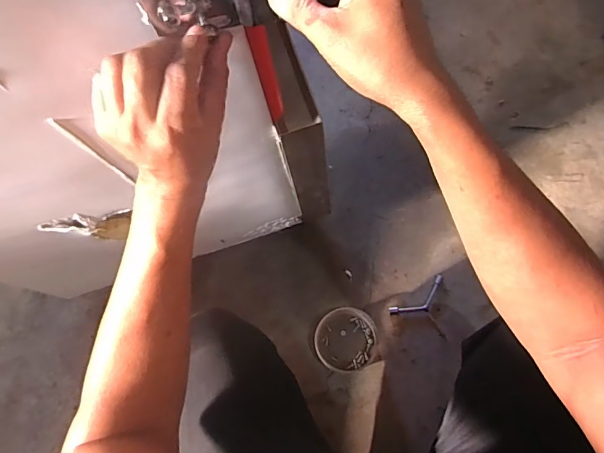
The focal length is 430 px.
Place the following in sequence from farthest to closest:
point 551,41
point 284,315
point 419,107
point 551,41 → point 284,315 → point 419,107

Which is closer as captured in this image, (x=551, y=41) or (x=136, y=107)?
(x=136, y=107)

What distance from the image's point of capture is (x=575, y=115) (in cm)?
97.4

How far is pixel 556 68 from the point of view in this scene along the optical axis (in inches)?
39.47

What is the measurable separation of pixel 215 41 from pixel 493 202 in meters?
0.239

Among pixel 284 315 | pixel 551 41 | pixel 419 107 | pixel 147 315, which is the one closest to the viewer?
pixel 419 107

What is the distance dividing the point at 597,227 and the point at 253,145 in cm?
78.2

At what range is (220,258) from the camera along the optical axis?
93.1cm

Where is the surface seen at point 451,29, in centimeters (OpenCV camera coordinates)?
(38.3, -50.2, 107.6)

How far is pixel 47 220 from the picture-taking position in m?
0.537

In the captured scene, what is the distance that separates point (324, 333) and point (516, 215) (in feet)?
2.018

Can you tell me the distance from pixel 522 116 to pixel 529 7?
346 mm

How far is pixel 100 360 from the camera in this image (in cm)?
39.1

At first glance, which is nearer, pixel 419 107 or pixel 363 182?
pixel 419 107

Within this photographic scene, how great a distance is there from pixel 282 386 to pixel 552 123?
0.858m

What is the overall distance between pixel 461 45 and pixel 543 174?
1.280 feet

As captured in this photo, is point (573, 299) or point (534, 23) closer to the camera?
point (573, 299)

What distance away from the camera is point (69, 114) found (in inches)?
15.33

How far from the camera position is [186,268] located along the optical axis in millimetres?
400

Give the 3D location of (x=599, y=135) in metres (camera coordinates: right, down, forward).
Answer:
(0.677, -0.206, 0.931)

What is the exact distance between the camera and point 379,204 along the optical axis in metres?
0.978

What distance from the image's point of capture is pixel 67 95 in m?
0.373

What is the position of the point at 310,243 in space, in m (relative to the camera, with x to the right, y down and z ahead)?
(0.018, 0.037, 0.922)
